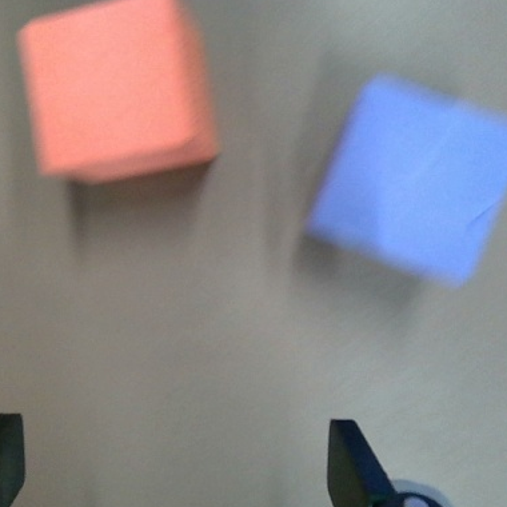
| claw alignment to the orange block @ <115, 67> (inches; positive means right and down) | (-1.0, -5.1) |
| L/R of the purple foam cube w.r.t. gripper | right |
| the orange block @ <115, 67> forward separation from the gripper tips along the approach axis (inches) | 1.8 |
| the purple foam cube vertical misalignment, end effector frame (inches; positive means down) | -3.6 |
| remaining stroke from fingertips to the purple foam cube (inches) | 1.1 |
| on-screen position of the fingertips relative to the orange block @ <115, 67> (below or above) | below |
